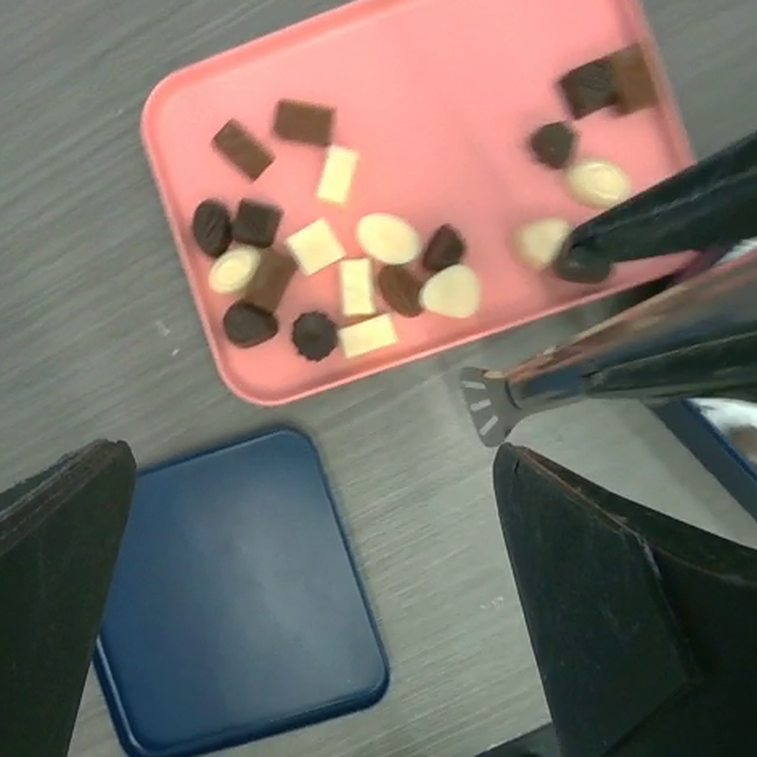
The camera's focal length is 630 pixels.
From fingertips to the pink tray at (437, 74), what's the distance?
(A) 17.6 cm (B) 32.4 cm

(B) 32.4 cm

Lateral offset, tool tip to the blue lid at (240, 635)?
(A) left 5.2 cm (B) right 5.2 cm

(A) left 5.2 cm

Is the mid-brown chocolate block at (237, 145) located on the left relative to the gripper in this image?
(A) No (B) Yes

(B) Yes

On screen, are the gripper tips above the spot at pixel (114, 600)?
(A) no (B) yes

(B) yes

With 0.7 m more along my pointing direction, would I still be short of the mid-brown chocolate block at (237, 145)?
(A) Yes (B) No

(B) No

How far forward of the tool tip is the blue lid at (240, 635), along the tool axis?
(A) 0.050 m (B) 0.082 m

(A) 0.050 m

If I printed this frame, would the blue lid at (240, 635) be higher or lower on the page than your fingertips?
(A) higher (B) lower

(B) lower

